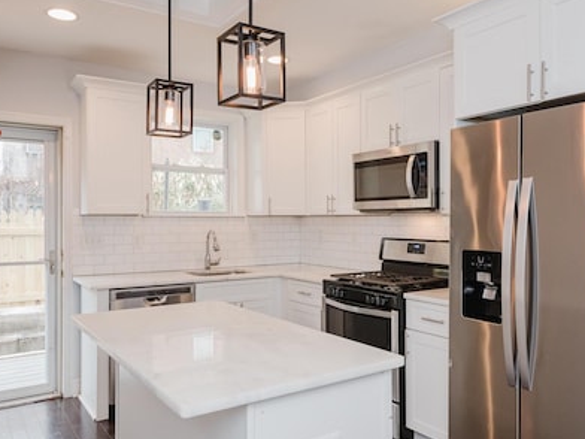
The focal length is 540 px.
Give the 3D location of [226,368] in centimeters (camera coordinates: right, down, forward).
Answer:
(-20, 45, 165)

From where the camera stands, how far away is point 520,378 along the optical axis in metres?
2.28

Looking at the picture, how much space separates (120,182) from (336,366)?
298cm

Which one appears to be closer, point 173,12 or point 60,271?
point 173,12

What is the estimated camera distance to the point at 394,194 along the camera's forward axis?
3.58m

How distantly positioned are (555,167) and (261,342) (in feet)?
4.45

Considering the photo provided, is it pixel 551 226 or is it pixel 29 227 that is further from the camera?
pixel 29 227

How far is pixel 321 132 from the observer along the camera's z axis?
446 centimetres

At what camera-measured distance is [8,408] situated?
157 inches

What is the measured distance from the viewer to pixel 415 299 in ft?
10.1

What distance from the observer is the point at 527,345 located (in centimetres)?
224

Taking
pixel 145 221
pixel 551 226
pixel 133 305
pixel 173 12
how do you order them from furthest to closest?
pixel 145 221 → pixel 133 305 → pixel 173 12 → pixel 551 226

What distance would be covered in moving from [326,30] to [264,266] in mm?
2270

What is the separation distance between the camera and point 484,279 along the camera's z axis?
2.47 metres

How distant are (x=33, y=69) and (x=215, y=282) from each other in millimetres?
2093

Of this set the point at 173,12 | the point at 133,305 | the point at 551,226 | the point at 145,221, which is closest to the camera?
the point at 551,226

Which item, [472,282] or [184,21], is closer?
[472,282]

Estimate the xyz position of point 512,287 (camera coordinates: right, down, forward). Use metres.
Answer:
(0.94, 0.29, 2.27)

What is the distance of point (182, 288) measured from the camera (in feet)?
13.3

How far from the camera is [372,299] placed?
334cm

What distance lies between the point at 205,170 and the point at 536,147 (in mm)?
3236

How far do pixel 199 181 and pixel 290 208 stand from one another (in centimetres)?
87

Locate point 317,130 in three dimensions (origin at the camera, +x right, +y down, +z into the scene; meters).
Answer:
(0.21, -0.75, 4.53)
